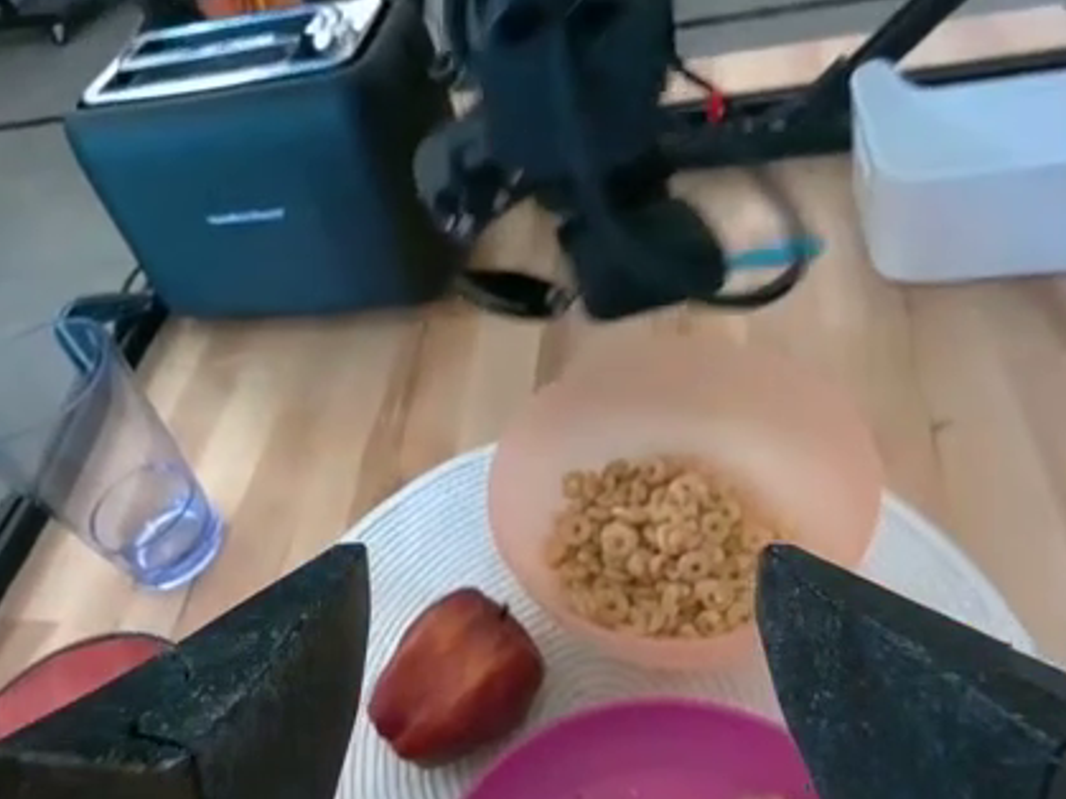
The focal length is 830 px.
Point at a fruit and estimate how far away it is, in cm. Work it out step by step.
Position in the image: (451, 675)
Endpoints: (391, 748), (517, 622)
Span in the image = sqrt((517 - 391)^2 + (748 - 622)^2) = 178 px
True span ≈ 7.4 cm
Distance from the camera = focal length * true span / span in the image = 830 * 7.4 / 178 = 34.5 cm
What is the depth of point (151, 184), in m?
0.54
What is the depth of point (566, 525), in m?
0.41
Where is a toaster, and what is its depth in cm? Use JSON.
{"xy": [268, 146], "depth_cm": 50.2}
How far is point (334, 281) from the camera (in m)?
0.58
